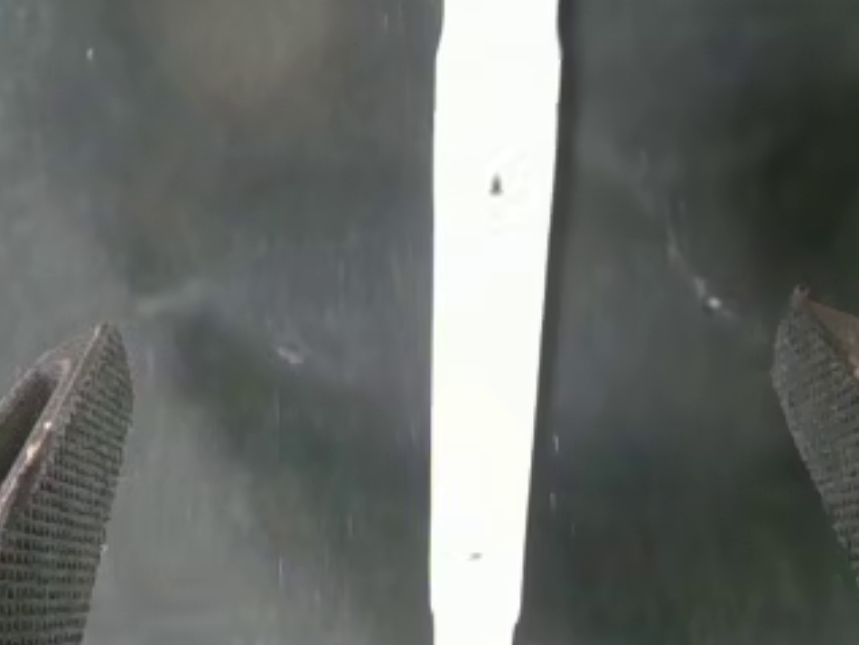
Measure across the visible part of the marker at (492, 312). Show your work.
Actual size ≈ 1.7 cm
Edges: (431, 311), (545, 313)
Size in pixels = √((545 − 431)² + (313 − 311)²) = 114 px
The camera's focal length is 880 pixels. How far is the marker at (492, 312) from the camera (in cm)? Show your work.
Depth = focal length × actual size ÷ size in pixels = 880 × 1.7 ÷ 114 = 13.1 cm
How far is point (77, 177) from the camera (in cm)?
12.9
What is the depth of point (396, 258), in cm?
13.3
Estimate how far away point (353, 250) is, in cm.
13.3
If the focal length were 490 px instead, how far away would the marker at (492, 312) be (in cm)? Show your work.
Depth = focal length × actual size ÷ size in pixels = 490 × 1.7 ÷ 114 = 7.3 cm
